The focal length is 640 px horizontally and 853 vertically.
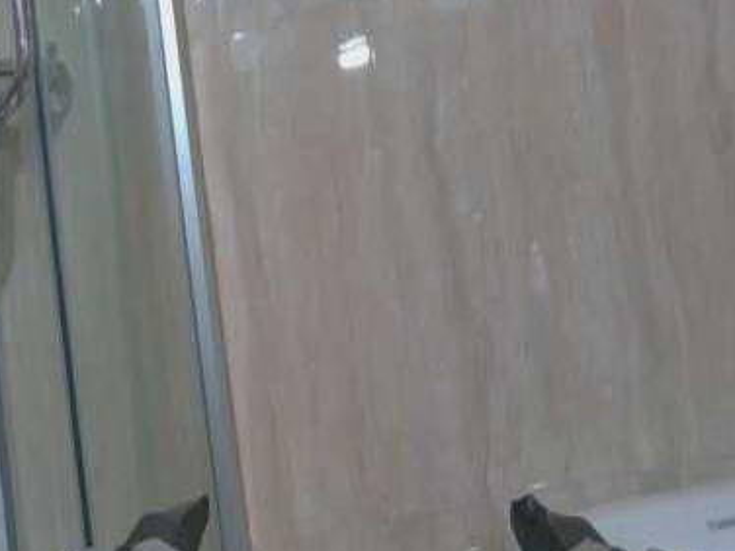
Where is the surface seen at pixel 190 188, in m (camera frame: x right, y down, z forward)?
(-0.265, -0.095, 0.928)

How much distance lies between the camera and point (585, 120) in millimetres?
944

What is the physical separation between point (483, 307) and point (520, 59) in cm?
28.0

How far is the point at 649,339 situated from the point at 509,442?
0.740 ft

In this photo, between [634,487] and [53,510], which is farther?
[634,487]

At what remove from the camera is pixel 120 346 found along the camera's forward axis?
67.8cm

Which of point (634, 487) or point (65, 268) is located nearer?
point (65, 268)

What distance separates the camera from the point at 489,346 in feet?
2.985

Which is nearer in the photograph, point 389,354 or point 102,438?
point 102,438

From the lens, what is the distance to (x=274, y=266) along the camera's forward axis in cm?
93.9

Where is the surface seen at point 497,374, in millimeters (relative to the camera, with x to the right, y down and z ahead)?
(179, 105, 905)

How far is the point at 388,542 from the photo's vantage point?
2.888 feet

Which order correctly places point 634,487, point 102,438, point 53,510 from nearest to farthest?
point 53,510 → point 102,438 → point 634,487

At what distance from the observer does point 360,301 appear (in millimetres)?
926

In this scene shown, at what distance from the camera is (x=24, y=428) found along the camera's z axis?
0.487 meters

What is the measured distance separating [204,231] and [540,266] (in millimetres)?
489

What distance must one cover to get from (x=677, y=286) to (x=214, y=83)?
0.715 metres

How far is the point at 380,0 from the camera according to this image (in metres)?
0.974

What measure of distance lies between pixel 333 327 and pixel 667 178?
19.82 inches

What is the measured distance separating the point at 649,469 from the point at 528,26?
0.504m

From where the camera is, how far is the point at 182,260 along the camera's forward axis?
0.915 meters

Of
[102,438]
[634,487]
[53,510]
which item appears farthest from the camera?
[634,487]

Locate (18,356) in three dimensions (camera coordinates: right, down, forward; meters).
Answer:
(-0.291, 0.050, 0.508)
